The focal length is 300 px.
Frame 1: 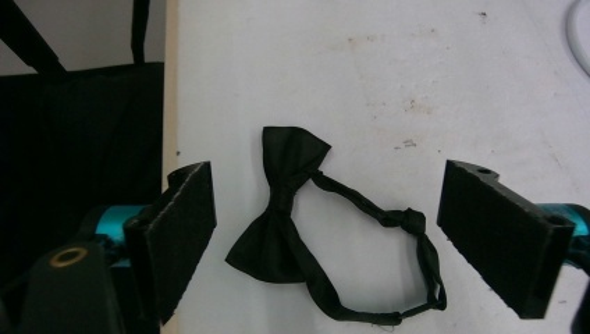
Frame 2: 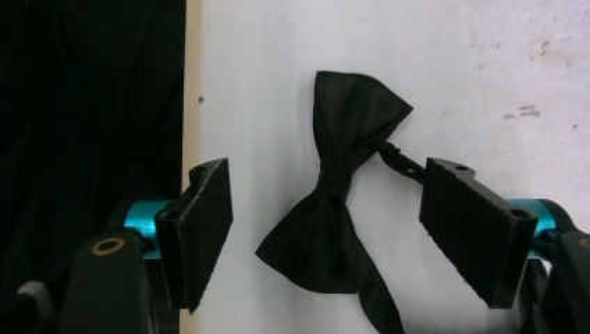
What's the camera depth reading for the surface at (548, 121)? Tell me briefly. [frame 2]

Somewhere near 0.143 m.

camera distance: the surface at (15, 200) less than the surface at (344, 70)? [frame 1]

Nope.

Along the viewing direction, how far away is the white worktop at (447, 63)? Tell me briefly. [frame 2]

That's 0.151 m.

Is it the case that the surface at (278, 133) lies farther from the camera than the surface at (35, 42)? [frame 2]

Nope.

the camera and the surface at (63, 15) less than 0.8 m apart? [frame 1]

Nope.

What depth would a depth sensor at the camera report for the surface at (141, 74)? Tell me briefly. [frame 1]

Its depth is about 0.400 m.

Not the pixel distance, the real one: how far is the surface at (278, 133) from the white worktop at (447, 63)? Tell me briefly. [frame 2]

Best guess: 0.091 m.

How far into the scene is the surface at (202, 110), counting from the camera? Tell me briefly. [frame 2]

Approximately 0.160 m.

